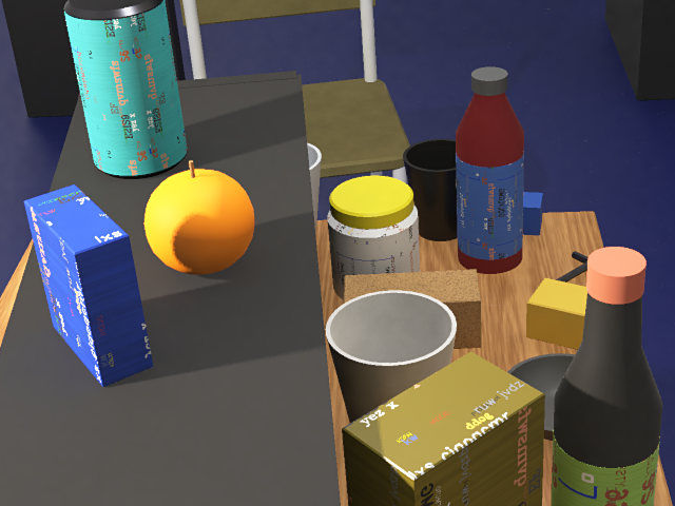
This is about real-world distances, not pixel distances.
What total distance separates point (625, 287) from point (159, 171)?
35.4 cm

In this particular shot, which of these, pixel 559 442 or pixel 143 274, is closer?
pixel 559 442

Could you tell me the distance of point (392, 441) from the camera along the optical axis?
0.585m

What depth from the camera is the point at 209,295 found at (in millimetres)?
688

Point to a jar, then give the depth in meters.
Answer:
(372, 229), 0.964 meters

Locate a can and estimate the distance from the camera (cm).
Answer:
(128, 85), 78.3 cm

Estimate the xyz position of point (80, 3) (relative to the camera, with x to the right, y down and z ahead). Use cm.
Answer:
(-16.8, -16.3, 77.5)

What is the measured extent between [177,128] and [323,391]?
289 millimetres

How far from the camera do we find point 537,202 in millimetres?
1084

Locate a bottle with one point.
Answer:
[489,177]

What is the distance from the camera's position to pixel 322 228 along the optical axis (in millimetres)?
1131

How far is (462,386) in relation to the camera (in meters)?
0.618

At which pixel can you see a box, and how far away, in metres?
(90, 284), 0.588 metres

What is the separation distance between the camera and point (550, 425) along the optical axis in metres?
0.854

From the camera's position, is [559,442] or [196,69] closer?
[559,442]

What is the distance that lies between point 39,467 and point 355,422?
0.512ft

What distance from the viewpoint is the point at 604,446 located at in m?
0.643

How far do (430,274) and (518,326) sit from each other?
8.5 cm

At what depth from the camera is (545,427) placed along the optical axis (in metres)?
0.817

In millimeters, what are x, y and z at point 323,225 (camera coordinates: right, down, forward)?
(-14, -27, 1136)
